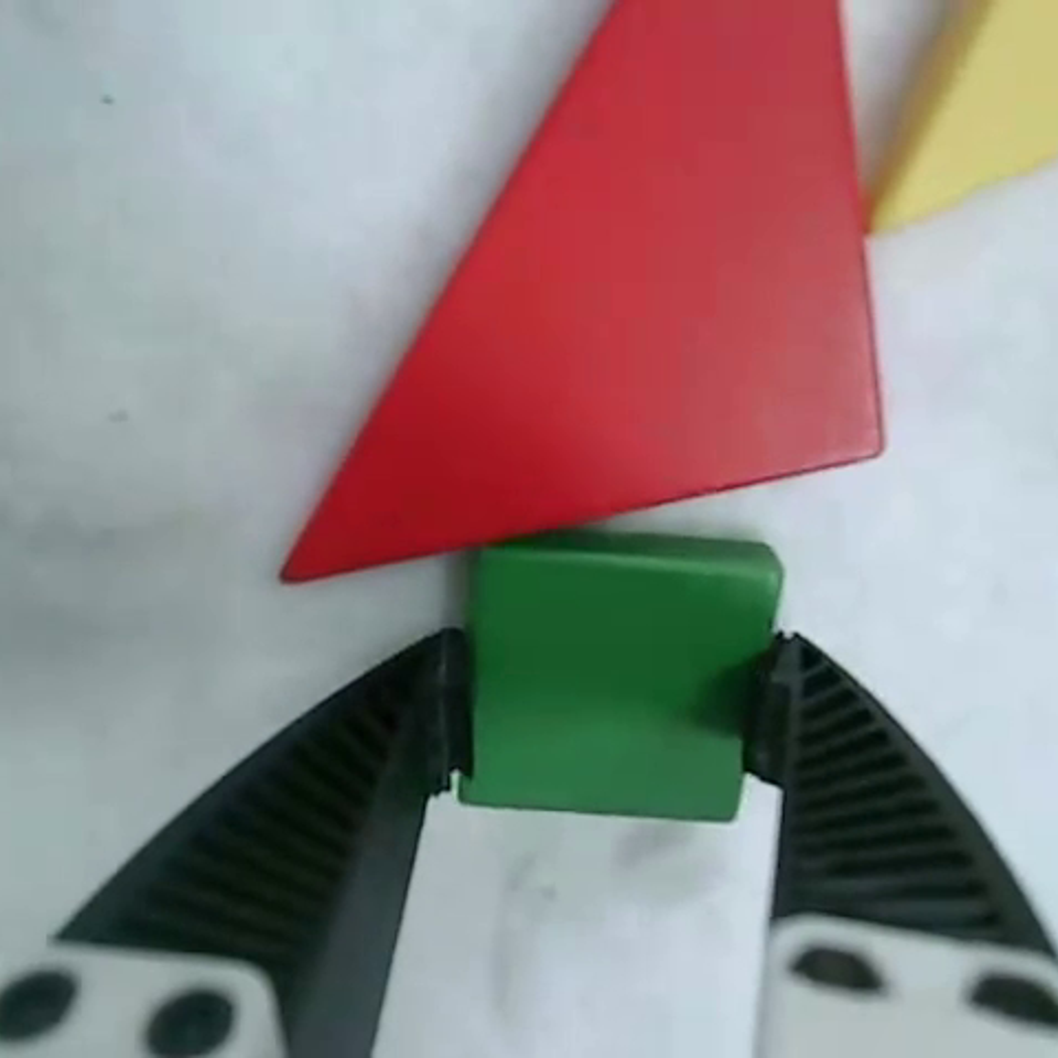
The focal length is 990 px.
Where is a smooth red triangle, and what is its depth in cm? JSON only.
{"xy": [660, 331], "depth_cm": 10.3}
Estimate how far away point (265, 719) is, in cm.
12.7
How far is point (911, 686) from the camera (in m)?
0.125
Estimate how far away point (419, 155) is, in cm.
10.3
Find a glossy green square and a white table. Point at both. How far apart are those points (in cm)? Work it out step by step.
Glossy green square: at (620, 664), depth: about 11.7 cm
White table: at (23, 331), depth: about 11.0 cm
Gap in the image plane: about 7.6 cm
Depth gap = 11.7 - 11.0 = 0.7 cm
Total distance = sqrt(gap in the image plane^2 + depth gap^2) = sqrt(7.6^2 + 0.7^2) = 7.6 cm
